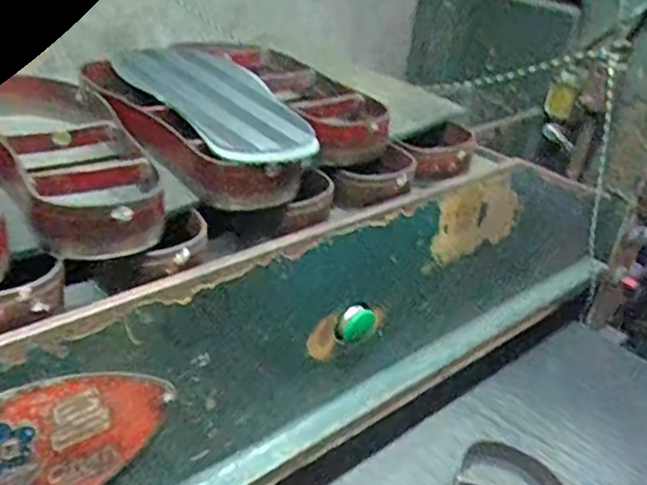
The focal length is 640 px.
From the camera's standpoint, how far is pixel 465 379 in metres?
0.796

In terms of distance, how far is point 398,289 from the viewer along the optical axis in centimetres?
63.6

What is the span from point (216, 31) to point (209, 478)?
4.225 ft

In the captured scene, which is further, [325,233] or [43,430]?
[325,233]

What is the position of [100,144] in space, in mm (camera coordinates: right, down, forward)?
(-177, -78, 508)

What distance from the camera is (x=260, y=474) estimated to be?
581mm

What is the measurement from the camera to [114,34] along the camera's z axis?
5.078ft

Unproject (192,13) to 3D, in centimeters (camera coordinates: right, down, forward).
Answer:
(-31.9, -55.9, 156.4)

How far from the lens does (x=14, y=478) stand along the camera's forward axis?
0.421 m

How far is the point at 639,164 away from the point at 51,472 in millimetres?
780

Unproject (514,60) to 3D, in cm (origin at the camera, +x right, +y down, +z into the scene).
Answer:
(27.6, -26.2, 92.4)

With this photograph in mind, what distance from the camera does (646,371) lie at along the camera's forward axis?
0.868m

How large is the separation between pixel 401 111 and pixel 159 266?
383 millimetres

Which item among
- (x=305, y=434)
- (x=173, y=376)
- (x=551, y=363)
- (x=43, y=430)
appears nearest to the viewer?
(x=43, y=430)

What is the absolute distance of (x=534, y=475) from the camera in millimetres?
692

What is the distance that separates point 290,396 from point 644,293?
1.449m

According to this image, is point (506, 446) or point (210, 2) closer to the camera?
point (506, 446)

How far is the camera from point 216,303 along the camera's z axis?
0.479 metres

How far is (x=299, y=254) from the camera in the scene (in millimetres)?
519

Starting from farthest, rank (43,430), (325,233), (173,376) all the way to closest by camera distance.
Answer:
(325,233), (173,376), (43,430)

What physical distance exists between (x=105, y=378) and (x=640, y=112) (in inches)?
28.60

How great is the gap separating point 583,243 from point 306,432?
0.480 metres

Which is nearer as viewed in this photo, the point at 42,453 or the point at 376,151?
the point at 42,453
